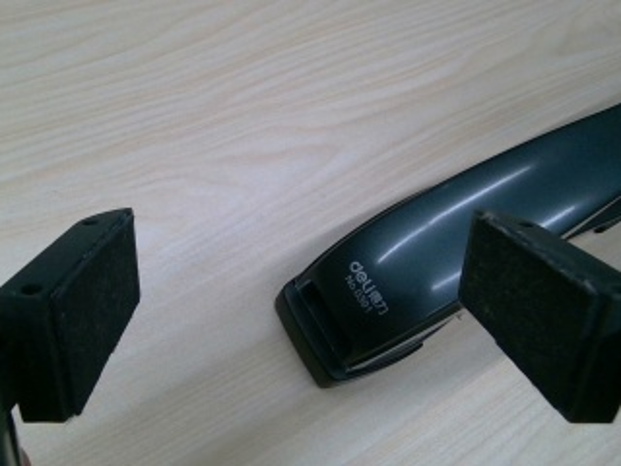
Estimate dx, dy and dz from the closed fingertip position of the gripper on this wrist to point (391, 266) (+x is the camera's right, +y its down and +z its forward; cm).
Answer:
(3.0, 0.5, 4.6)

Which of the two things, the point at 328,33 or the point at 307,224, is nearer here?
the point at 307,224

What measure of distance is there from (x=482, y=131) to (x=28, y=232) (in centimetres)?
25.7

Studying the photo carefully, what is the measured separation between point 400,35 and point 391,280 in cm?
21.0

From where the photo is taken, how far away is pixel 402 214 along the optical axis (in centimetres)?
17.1

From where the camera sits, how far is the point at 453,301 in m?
0.159

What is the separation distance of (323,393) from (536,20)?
325mm

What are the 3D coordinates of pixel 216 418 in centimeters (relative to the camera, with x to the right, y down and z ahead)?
(-3.7, 7.3, 16.3)

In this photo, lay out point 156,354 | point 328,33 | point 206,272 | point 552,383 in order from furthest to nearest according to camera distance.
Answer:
point 328,33 > point 206,272 > point 156,354 > point 552,383

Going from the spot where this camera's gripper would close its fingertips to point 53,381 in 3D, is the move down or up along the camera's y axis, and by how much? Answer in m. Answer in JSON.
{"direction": "down", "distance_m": 0.018}

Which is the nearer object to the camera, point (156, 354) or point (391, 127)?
point (156, 354)

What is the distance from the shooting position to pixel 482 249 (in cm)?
10.0

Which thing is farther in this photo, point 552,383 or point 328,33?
point 328,33

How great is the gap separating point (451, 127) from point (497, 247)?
0.187 meters

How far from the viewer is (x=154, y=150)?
21.4 centimetres

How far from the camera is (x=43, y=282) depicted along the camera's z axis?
6.7cm

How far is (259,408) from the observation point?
0.550 feet

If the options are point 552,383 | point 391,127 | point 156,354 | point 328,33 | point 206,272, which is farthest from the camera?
point 328,33

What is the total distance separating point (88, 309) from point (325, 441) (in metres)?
0.124

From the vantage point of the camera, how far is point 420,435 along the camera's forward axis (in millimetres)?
177

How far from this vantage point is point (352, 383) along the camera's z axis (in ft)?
0.593

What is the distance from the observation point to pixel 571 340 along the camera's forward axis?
0.078 metres

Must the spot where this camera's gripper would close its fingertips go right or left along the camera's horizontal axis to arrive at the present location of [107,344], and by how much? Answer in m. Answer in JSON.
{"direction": "left", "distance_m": 0.041}

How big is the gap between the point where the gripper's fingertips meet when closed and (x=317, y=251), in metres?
0.092

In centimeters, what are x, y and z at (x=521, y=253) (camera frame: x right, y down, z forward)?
(4.2, 0.4, 8.9)

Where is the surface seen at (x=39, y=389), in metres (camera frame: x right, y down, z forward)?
(-0.047, 0.027, 0.068)

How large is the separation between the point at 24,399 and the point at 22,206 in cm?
15.0
